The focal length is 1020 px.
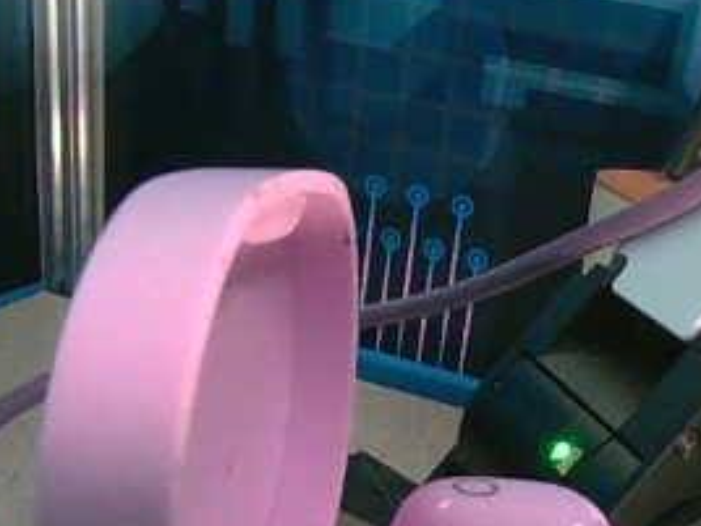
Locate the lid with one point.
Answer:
(192, 448)

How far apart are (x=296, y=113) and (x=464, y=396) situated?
0.846 feet

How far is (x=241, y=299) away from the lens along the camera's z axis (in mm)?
79

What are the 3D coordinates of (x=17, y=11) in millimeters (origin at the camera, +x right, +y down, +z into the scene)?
(-253, -191, 863)

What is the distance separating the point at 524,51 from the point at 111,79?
358mm

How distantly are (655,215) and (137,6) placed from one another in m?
0.703

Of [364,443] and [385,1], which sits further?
[385,1]

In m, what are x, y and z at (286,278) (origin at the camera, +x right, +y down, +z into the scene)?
(-0.005, 0.001, 0.089)

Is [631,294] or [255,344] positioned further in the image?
[631,294]

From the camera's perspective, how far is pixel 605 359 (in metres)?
0.231

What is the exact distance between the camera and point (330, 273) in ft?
0.308

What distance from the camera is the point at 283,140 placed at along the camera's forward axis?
846 mm

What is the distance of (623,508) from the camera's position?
0.642 ft

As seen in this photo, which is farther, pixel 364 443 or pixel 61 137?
pixel 61 137

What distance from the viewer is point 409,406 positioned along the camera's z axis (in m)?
0.741

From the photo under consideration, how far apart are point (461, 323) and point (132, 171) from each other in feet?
1.036

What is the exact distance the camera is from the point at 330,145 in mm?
828

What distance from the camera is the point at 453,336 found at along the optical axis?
0.818 metres
